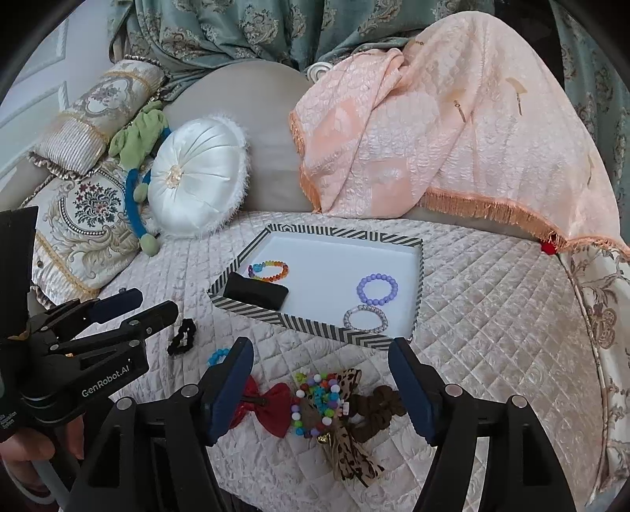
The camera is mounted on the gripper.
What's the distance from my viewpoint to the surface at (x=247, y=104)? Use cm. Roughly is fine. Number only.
55
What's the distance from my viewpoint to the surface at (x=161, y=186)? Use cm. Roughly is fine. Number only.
59
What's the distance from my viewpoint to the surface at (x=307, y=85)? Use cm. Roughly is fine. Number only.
49
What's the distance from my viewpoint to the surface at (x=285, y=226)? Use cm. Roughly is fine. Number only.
52
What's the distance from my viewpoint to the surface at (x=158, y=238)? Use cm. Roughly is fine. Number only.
70
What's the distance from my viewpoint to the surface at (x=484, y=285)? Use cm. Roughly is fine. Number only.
36
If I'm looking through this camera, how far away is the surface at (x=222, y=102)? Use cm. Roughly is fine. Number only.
56
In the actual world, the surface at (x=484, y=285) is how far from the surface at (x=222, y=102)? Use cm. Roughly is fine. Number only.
84
